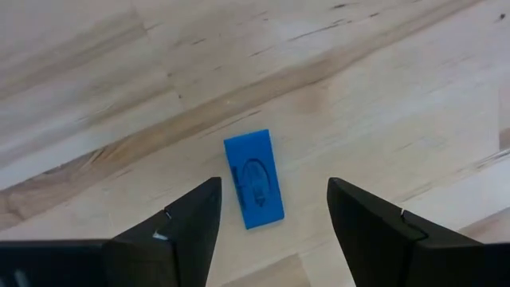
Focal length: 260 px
How much approach distance remains between the fingertips and the small blue block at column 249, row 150?
=> 0.3 inches.
From the wrist camera, does the small blue block show up left or right of the gripper?
(A) left (B) right
=> A
